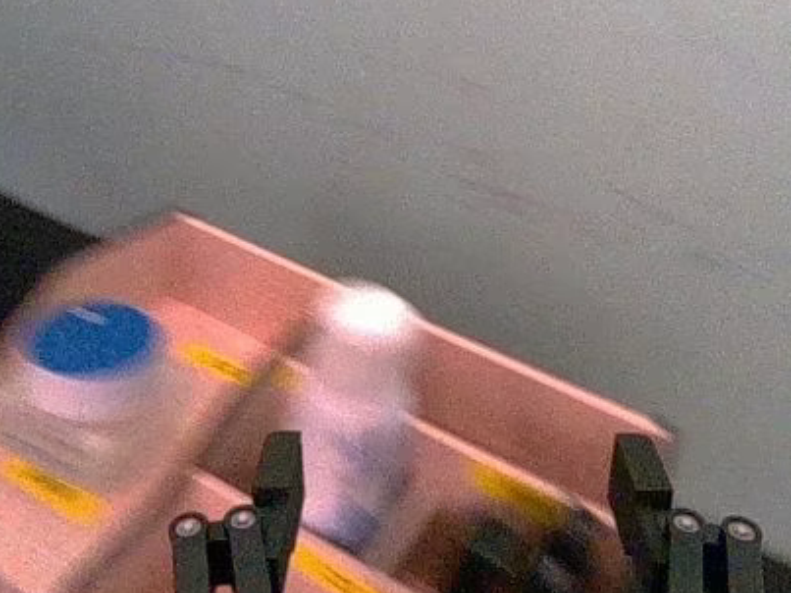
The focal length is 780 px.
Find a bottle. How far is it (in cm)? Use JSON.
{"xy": [356, 391], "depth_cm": 26.9}
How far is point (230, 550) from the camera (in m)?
0.13
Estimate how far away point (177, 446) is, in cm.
34.2
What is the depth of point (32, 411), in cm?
30.6
